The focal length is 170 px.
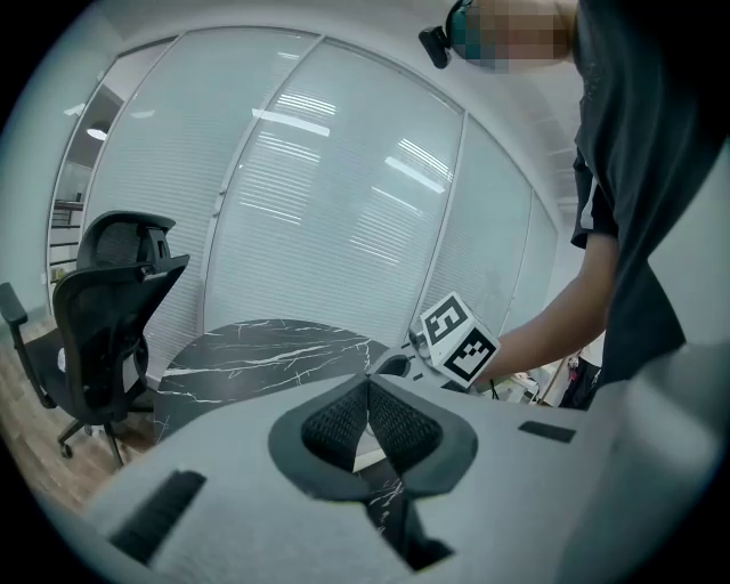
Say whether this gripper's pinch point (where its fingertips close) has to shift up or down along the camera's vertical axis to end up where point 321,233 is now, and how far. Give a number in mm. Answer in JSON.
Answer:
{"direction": "up", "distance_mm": 301}

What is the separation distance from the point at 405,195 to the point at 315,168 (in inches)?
17.19

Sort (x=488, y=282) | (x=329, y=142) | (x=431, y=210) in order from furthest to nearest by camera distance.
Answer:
1. (x=488, y=282)
2. (x=431, y=210)
3. (x=329, y=142)

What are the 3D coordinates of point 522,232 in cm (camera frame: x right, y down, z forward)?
(130.6, -49.2, 109.7)

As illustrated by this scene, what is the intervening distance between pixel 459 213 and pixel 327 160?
2.470ft

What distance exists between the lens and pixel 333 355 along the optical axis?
1.827ft

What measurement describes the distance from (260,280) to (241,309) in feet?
0.543

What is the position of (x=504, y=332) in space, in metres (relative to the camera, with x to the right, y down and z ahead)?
(1.242, 0.371, 1.276)

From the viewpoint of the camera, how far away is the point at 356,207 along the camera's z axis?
719 mm

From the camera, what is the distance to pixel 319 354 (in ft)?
1.758

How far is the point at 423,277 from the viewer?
0.896 metres

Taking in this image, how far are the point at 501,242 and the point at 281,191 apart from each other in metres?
1.390

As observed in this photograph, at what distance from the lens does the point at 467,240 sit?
0.930m

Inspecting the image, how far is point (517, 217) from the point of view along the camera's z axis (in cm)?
104.3

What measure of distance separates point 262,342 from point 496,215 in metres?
1.488

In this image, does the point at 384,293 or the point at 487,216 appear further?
the point at 487,216

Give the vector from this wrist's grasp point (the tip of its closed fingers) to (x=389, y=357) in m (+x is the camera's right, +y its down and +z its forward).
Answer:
(0.029, 0.051, 0.148)

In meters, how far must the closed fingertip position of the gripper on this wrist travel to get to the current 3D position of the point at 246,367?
0.406

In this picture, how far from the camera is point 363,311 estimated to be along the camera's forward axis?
83.5cm

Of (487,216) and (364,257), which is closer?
(364,257)

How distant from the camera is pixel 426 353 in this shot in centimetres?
20.3

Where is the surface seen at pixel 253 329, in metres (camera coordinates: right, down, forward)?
(-0.392, 0.133, 0.534)

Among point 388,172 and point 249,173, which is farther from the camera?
point 388,172

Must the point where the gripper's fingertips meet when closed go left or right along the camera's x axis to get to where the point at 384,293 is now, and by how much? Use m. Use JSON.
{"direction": "right", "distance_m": 0.087}

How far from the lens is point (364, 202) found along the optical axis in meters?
0.724

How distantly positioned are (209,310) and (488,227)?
1.639 metres

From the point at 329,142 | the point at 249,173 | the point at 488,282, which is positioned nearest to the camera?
the point at 249,173
